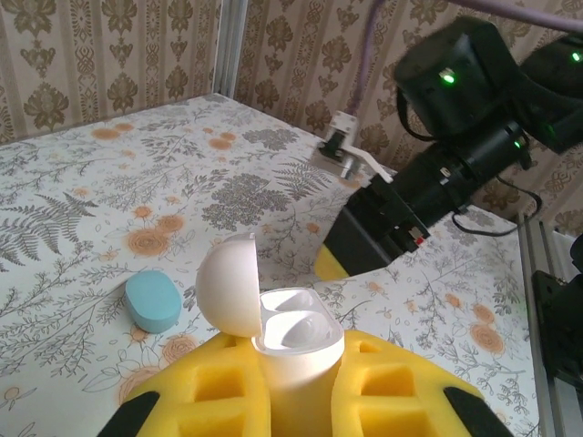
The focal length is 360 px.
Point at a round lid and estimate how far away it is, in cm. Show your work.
Pixel: (228, 278)
Opposite edges: (224, 240), (230, 333)
Apparent size = sqrt((230 - 224)^2 + (333 - 240)^2) = 93 px
Actual size ≈ 2.0 cm
Distance = focal length * actual size / apparent size = 360 * 2.0 / 93 = 7.7 cm
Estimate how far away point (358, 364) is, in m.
0.071
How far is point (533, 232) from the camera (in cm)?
65.5
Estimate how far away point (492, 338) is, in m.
0.407
